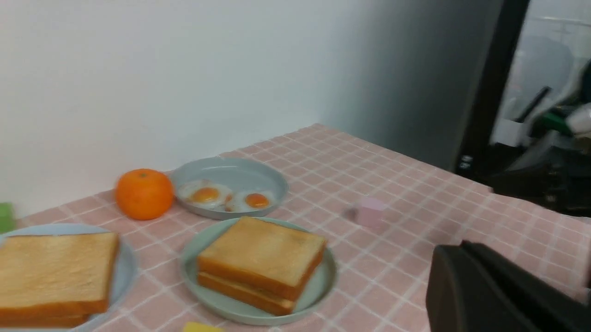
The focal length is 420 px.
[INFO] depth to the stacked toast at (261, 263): 46 cm
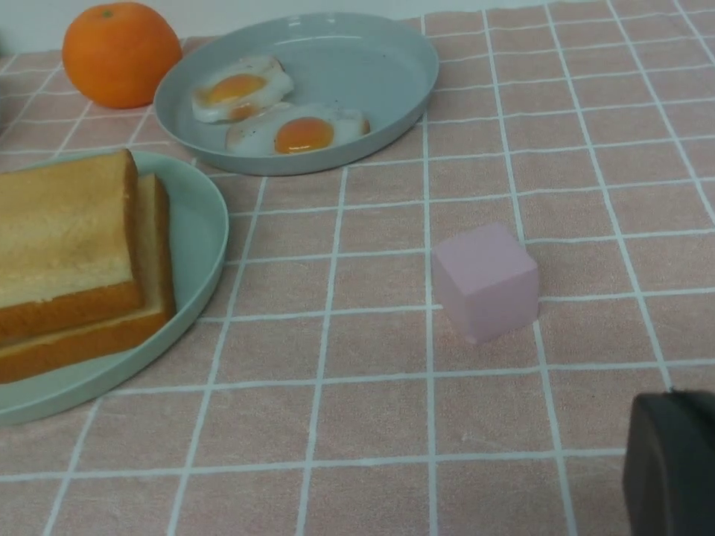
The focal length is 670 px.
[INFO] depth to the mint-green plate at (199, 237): 37 cm
